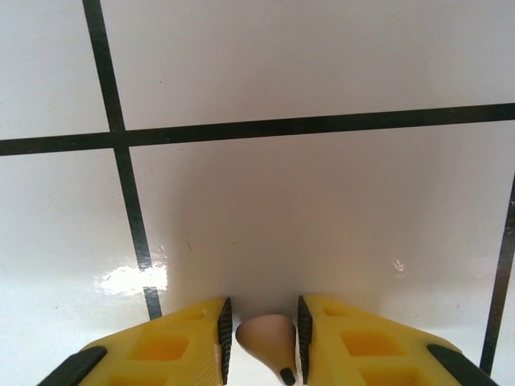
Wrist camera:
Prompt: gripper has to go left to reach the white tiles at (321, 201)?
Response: no

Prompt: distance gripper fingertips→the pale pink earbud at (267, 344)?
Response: 8 millimeters

